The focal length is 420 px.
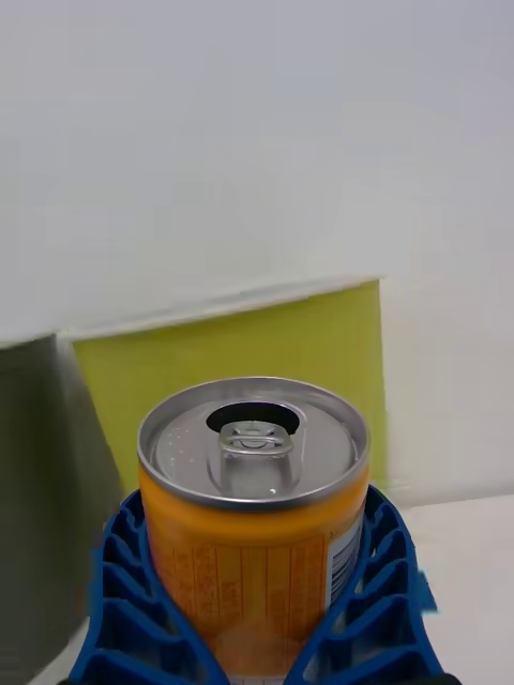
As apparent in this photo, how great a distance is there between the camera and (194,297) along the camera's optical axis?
0.380 m

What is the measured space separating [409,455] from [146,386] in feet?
0.973

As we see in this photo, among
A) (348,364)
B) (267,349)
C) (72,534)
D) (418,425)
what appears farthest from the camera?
(418,425)

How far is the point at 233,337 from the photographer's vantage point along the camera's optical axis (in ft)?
0.604

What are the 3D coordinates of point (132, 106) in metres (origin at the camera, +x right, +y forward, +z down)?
(-0.102, 0.343, -0.196)

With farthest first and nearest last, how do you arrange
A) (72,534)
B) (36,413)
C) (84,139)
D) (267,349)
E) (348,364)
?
1. (84,139)
2. (72,534)
3. (36,413)
4. (348,364)
5. (267,349)

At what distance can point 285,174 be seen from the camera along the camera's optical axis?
1.136 ft

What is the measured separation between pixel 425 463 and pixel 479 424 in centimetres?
6.1

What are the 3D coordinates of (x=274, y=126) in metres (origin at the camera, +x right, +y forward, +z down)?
(0.015, 0.337, -0.175)

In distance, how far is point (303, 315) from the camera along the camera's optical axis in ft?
0.622

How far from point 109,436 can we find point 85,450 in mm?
228

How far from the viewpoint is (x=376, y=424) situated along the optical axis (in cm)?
24.1

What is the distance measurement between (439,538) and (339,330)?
259 mm

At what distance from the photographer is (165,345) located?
18.6 centimetres

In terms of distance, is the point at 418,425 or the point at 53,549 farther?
the point at 418,425

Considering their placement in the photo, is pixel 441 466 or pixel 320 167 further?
pixel 441 466

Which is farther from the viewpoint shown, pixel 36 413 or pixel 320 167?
pixel 320 167

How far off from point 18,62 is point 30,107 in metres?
0.034

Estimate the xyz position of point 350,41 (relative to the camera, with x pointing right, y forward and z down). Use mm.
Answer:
(73, 318, -231)

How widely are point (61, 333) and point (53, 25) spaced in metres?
0.256

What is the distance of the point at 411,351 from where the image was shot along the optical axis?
37.4 centimetres

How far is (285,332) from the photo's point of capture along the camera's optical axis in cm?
18.8

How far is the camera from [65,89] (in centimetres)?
34.5
